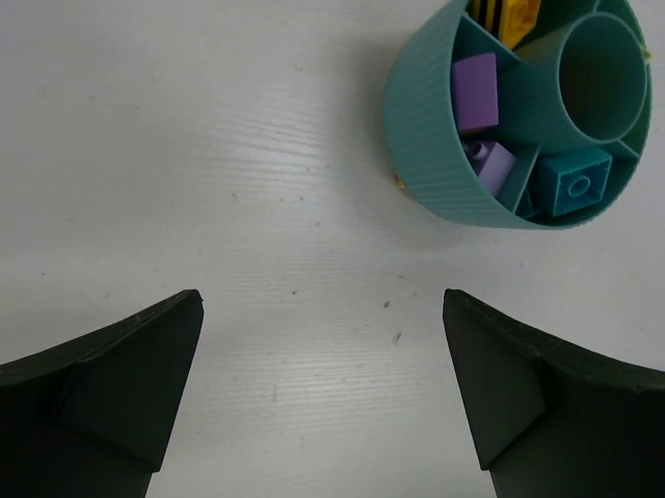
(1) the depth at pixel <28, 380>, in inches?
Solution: Estimated at 2.8 in.
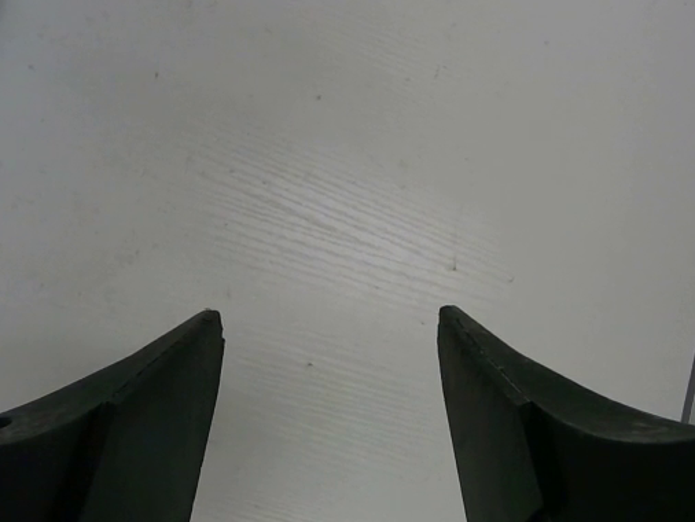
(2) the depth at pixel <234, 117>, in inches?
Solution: Estimated at 11.5 in.
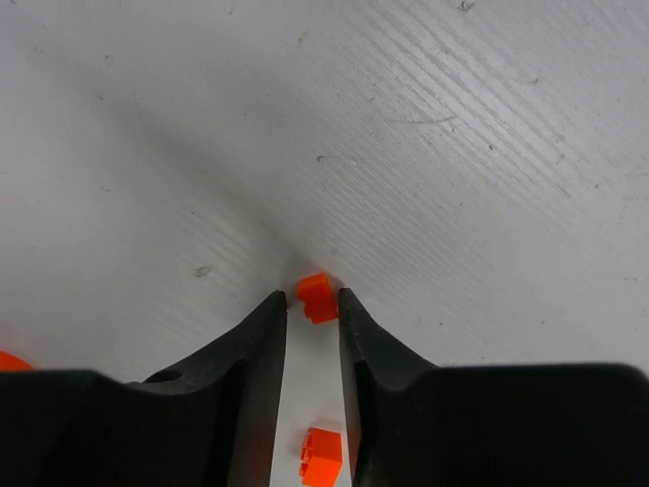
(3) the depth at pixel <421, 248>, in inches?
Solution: Estimated at 5.8 in.
